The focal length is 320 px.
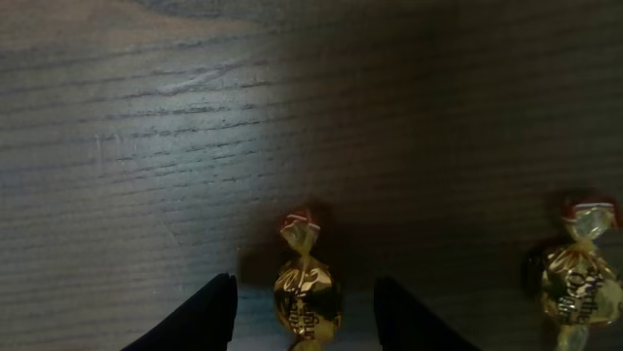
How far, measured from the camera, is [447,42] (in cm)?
8.9

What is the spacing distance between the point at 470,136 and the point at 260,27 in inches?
2.70

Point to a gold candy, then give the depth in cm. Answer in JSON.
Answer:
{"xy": [307, 292], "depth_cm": 9.0}

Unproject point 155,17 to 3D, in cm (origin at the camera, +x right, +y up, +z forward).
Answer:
(-4.3, 4.5, 8.8)

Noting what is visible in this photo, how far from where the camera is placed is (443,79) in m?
0.09

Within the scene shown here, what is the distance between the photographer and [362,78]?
9.1cm

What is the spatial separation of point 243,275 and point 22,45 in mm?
92

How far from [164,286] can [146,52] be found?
7.3 centimetres

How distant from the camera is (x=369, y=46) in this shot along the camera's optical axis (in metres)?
0.09

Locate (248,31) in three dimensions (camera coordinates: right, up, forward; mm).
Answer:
(-17, 41, 89)

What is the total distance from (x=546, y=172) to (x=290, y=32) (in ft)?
0.29

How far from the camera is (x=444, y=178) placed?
0.10 metres

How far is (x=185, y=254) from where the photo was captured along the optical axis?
0.336ft

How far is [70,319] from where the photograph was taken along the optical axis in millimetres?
108

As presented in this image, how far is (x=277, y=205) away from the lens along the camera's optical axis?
0.10 m
